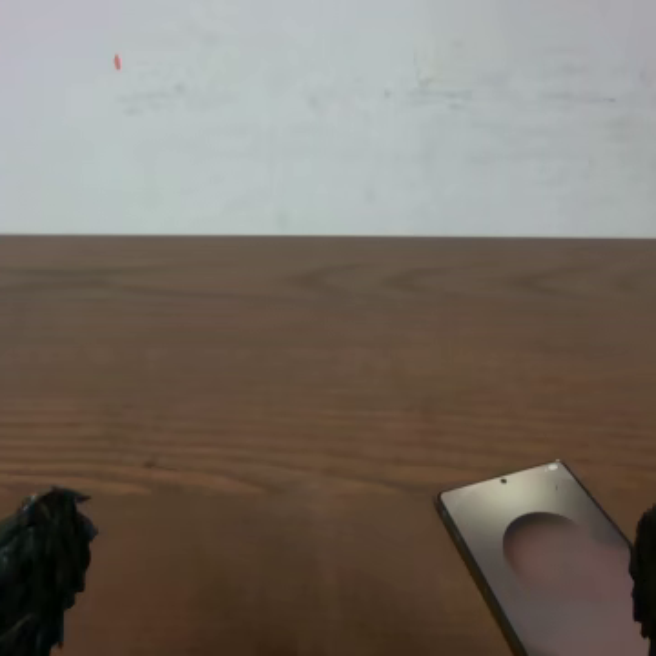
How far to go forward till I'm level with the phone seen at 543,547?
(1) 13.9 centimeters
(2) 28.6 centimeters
(1) 13.9 centimeters
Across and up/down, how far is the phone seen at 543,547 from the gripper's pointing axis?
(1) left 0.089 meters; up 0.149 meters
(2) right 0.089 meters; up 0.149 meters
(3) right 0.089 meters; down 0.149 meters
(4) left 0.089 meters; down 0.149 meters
(3) right 0.089 meters; down 0.149 meters
